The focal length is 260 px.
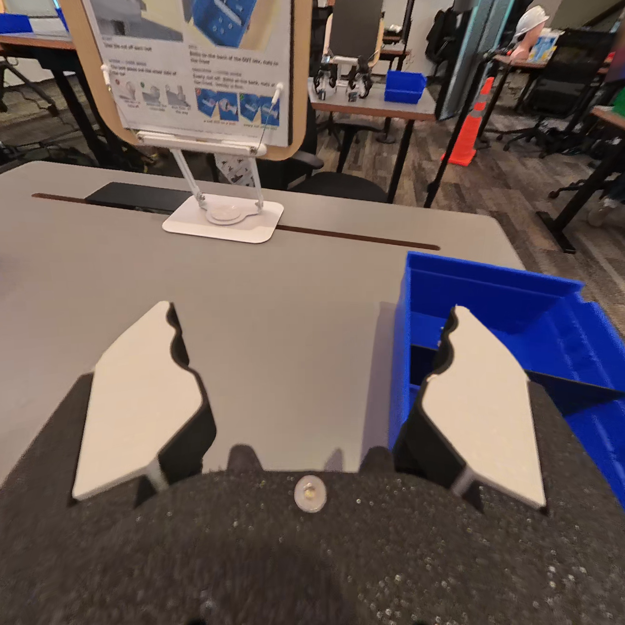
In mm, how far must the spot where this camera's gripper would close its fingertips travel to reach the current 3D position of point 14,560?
122

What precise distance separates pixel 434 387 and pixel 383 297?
37.2 cm

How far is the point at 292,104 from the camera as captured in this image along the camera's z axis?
38.8 cm

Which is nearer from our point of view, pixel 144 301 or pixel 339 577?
pixel 339 577

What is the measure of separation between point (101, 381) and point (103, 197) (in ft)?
2.416

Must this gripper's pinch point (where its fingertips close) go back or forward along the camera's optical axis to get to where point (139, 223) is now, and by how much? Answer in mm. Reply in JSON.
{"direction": "forward", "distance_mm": 402}

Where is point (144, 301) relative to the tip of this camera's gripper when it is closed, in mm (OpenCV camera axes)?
(-260, -7, 260)

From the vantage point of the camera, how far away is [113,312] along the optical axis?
1.274 feet

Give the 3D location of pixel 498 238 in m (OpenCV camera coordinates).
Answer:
(0.405, -0.160, 0.569)

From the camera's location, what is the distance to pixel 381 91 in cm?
165.2

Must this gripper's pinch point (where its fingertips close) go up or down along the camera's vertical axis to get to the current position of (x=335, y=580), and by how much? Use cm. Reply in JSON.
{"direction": "down", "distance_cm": 5.0}

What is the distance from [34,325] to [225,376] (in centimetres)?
28.8

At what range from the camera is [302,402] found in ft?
1.024

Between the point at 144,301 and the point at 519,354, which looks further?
the point at 144,301

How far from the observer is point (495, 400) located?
0.073m

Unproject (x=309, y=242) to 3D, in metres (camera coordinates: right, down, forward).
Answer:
(-0.006, -0.140, 0.528)

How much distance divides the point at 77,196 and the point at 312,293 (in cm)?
61.1

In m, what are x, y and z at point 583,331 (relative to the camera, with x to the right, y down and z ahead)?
(0.309, 0.021, 0.299)

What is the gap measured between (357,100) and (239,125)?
55.76 inches

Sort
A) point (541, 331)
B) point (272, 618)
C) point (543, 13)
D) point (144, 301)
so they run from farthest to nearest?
point (543, 13) > point (144, 301) > point (541, 331) > point (272, 618)

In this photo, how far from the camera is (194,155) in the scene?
2.729 metres

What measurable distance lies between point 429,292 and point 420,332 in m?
0.059

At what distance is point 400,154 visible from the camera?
179.3 centimetres

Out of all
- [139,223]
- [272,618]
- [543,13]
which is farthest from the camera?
[543,13]

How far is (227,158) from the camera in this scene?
5.484ft

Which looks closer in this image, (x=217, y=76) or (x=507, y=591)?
(x=507, y=591)

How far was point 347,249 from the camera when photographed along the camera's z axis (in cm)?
51.9
